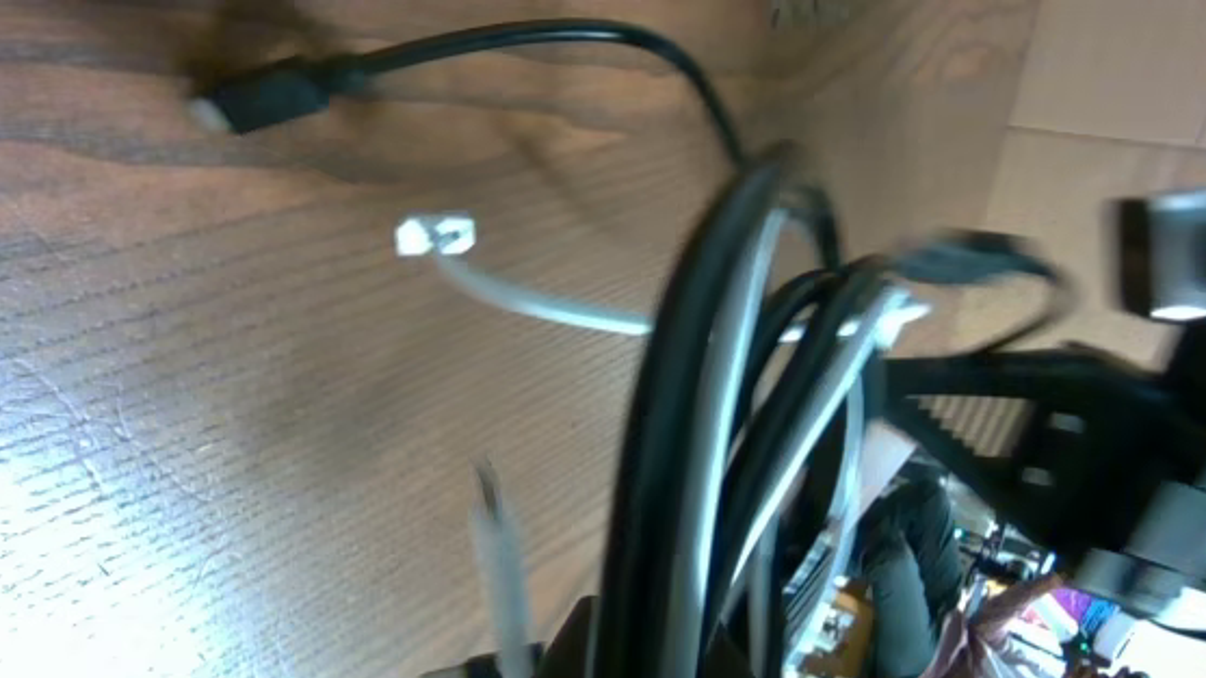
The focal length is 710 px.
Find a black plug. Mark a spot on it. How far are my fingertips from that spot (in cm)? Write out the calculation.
Where the fingertips would meet: at (638, 639), depth ~ 9.5 cm
Black plug: at (278, 94), depth ~ 15.5 cm
Forward = object depth - fingertip depth = 15.5 - 9.5 = 6.0 cm
Right of the fingertips ~ -8.1 cm
Down from the fingertips ~ -10.0 cm
Total distance = sqrt(forward**2 + right**2 + down**2) = sqrt(6.0**2 + (-8.1)**2 + (-10.0)**2) = 14.2 cm
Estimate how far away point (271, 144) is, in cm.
15.9
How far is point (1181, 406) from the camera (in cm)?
22.1
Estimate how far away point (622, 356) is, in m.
0.302
